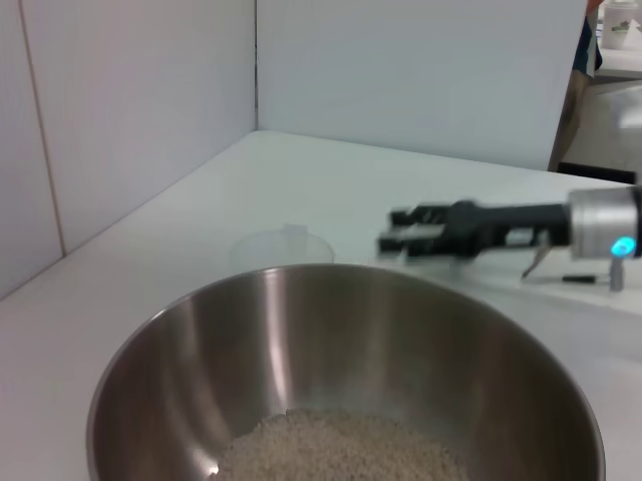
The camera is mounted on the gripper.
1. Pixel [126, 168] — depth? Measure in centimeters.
60.3 centimeters.
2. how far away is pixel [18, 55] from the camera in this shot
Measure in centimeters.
45.2 centimeters.
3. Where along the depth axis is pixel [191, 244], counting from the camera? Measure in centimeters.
57.7 centimeters.
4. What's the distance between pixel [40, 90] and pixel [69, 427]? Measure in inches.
10.3 inches.
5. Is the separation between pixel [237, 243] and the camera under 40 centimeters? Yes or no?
No.
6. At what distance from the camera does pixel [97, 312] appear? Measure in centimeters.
47.7 centimeters.
